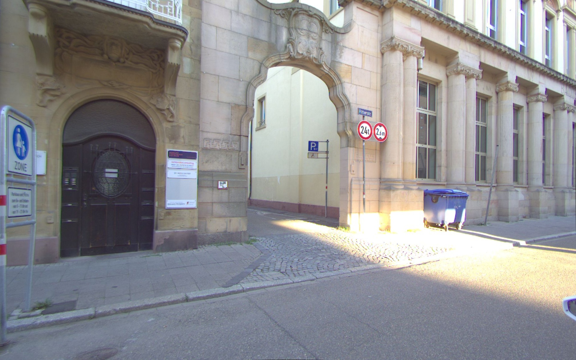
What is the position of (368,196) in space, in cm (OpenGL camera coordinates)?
(253, -44, -949)

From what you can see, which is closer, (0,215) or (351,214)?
(0,215)

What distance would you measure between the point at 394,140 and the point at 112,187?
7914mm

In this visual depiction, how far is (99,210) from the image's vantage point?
5.82 m

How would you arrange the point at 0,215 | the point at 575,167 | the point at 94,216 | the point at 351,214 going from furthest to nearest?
the point at 575,167 → the point at 351,214 → the point at 94,216 → the point at 0,215

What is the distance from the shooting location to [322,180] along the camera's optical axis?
12369 millimetres

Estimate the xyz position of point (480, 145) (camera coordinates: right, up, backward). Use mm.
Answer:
(8843, 1640, -13701)

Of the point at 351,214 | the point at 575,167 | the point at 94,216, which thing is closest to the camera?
the point at 94,216

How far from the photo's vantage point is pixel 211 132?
705cm

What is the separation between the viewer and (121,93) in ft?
19.1

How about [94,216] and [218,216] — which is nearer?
[94,216]

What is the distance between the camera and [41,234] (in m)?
5.15

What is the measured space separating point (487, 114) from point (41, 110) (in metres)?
15.8

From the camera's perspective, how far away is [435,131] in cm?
1172

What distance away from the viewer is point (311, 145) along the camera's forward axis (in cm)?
1190

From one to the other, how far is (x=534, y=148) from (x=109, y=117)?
19.1 meters

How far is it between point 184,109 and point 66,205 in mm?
2830

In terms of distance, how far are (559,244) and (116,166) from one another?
1128 cm

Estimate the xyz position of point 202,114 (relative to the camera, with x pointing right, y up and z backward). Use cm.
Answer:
(-207, 152, -693)

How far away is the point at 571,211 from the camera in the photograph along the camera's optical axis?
16.7m

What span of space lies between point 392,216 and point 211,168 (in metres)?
5.75

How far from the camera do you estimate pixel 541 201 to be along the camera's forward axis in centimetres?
1483

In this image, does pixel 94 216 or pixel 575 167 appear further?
pixel 575 167
